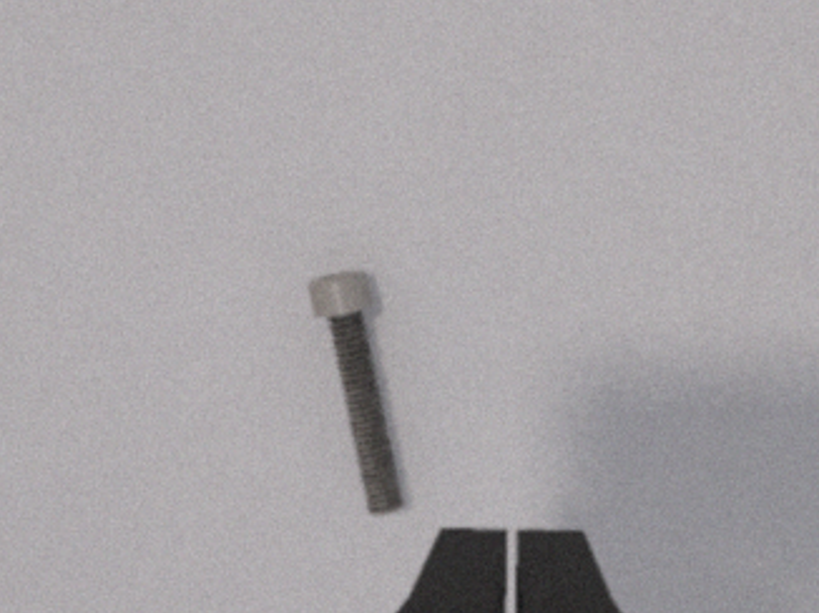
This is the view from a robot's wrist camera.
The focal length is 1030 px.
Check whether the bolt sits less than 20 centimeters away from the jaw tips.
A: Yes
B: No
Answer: A: Yes
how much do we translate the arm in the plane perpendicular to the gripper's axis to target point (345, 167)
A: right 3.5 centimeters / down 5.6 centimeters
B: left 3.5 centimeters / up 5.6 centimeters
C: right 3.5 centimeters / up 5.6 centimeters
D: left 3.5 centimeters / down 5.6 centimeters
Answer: B: left 3.5 centimeters / up 5.6 centimeters
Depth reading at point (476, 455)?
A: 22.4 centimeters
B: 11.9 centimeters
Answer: A: 22.4 centimeters
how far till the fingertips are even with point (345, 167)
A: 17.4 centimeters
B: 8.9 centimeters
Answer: B: 8.9 centimeters
